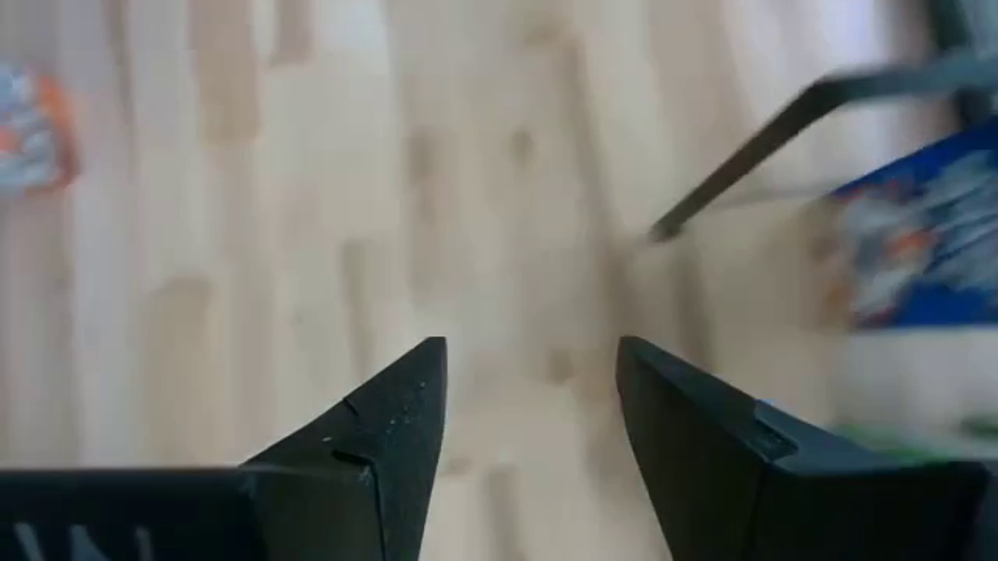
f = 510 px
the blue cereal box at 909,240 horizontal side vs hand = Right
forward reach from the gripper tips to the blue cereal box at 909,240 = 10.3 cm
